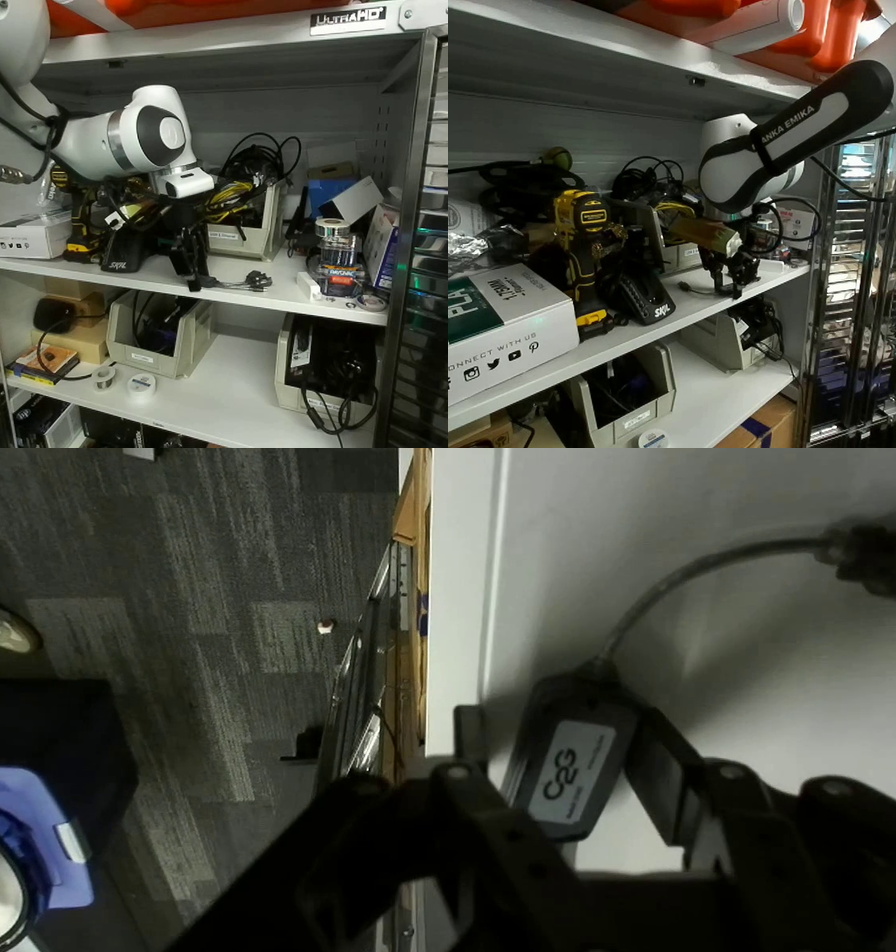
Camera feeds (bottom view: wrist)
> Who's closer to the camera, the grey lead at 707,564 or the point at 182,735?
grey lead at 707,564
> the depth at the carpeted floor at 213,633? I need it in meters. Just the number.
1.697
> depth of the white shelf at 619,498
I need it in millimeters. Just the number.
138
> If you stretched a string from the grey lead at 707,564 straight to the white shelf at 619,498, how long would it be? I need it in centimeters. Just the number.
2.9
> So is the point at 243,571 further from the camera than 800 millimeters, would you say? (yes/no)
yes
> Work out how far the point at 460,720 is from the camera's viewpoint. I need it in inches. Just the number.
6.1
